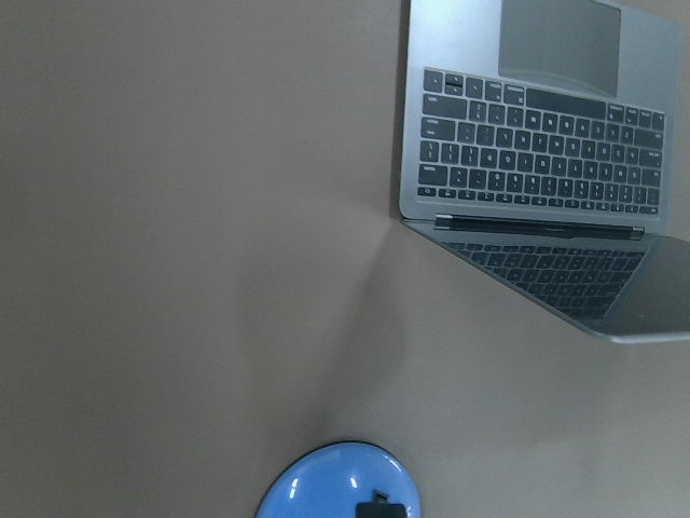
The surface at (245, 414) appears at a camera distance of 39 cm.
Of the surface at (492, 69) and the surface at (76, 75), nearest the camera position is the surface at (76, 75).
The depth of the surface at (349, 358) is 41 cm.
Comparing the surface at (622, 201) and the surface at (676, 461), the smaller distance from the camera belongs to the surface at (622, 201).
The distance separating the surface at (257, 400) and the surface at (622, 201) is roughly 38 cm.
